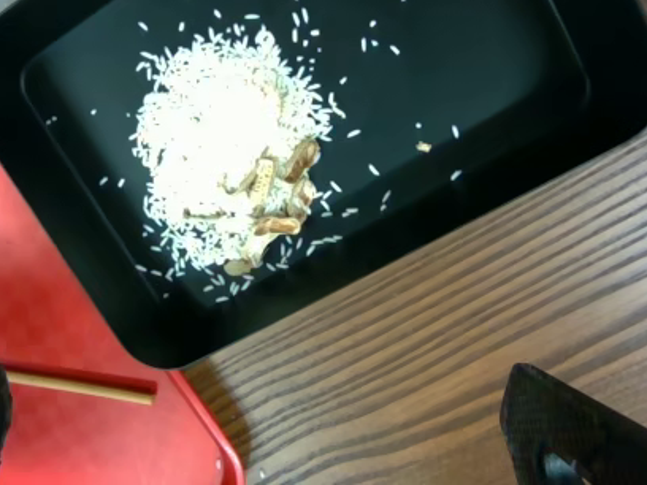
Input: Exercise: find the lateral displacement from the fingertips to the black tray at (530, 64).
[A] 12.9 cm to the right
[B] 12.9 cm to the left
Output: [A] 12.9 cm to the right
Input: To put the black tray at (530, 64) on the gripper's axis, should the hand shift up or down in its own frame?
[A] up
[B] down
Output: [A] up
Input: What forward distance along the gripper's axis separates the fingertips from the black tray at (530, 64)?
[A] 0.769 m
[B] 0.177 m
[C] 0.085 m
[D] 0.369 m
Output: [B] 0.177 m
